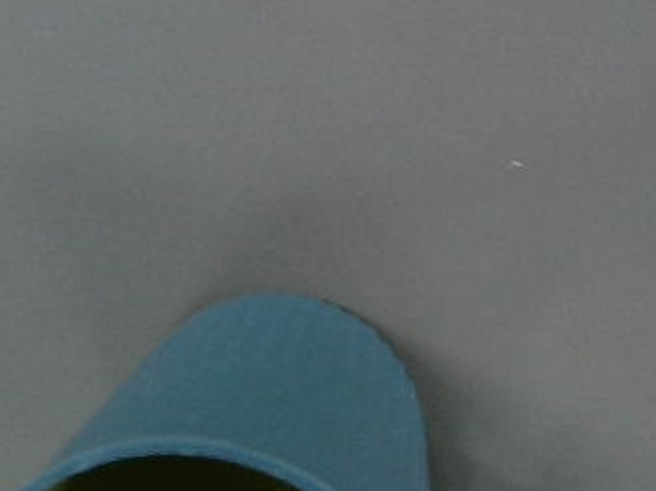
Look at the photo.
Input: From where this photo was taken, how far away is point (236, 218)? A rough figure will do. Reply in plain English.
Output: The distance between the lens and point (236, 218) is 24 centimeters.
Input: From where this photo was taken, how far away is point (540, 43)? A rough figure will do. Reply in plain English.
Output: The distance between the lens and point (540, 43) is 22 centimeters.
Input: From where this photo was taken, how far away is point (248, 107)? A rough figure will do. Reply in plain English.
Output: The distance between the lens and point (248, 107) is 23 centimeters.
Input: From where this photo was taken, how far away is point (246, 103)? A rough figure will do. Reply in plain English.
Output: The distance between the lens and point (246, 103) is 23 centimeters.
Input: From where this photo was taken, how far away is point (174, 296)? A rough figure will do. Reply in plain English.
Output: The distance between the lens and point (174, 296) is 24 centimeters.
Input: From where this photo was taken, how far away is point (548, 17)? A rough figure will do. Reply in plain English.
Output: The distance between the lens and point (548, 17) is 22 centimeters.
